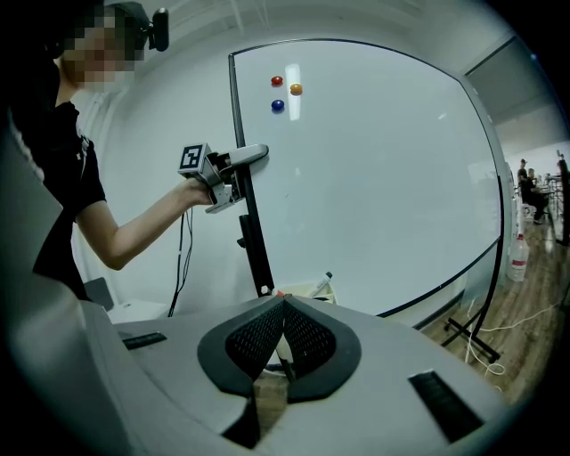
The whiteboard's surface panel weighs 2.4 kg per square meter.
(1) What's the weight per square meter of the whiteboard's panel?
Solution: It's 2.4 kg per square meter.
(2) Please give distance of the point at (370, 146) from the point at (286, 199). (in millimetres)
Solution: 229 millimetres.
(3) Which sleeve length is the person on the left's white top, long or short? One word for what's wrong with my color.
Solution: Black
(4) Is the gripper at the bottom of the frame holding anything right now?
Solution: No, its black jaws don't appear to be gripping anything.
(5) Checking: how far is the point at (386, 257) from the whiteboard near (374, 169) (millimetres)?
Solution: 201 millimetres.
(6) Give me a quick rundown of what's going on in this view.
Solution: A person in a dark short-sleeved top stands on the left, with a device carrying a black-and-white square marker at their hand, by the edge of a large whiteboard. Three small round colored pieces are on the upper left of the board. The room has pale walls and a wood-look floor, with people in the background on the right.
